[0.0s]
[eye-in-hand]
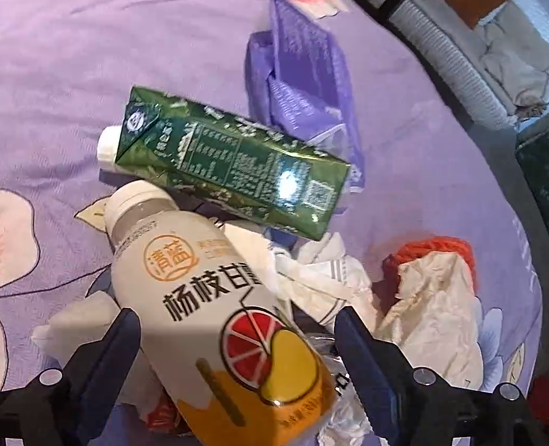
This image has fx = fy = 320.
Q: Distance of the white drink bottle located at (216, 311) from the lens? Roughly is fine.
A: About 11 cm from the camera.
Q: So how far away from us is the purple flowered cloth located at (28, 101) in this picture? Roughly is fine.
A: It's 18 cm away.
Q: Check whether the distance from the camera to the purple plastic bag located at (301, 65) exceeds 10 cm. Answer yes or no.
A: yes
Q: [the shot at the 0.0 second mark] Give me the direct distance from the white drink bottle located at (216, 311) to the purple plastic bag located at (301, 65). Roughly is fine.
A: The distance is about 22 cm.
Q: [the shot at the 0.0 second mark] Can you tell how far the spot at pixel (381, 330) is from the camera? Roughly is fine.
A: Its depth is about 19 cm.
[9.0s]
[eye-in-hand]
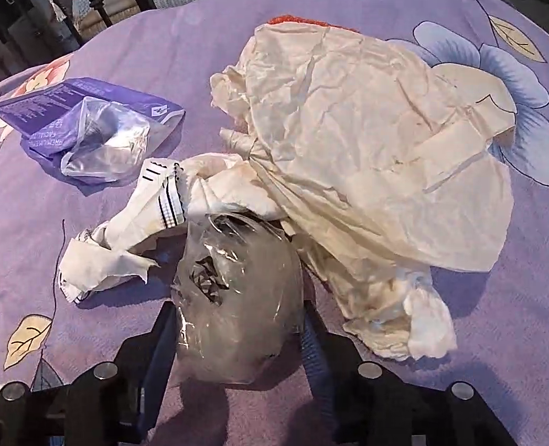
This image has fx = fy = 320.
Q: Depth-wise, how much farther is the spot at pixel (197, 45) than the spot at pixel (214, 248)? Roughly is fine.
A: It's 14 cm deeper.
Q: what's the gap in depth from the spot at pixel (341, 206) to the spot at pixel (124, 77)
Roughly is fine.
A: I'd say 15 cm.
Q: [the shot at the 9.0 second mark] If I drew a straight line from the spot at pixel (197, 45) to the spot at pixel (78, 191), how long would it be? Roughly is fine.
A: Roughly 16 cm in a straight line.
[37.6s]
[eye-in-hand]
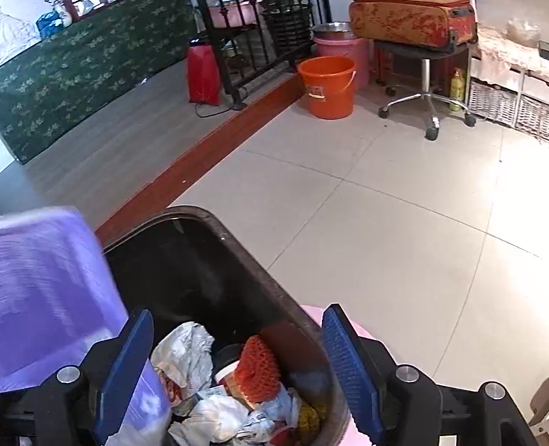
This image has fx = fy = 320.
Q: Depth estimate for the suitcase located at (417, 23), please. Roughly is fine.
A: 99 cm from the camera.
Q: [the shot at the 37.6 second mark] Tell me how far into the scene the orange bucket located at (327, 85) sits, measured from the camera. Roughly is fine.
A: Looks like 141 cm.
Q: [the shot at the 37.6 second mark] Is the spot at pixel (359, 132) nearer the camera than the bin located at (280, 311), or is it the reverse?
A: Pretty sure it's the bin located at (280, 311).
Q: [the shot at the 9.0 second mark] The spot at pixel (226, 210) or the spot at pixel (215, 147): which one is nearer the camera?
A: The spot at pixel (226, 210) is closer.
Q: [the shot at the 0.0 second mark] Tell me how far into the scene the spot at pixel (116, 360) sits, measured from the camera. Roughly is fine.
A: Looks like 8 cm.
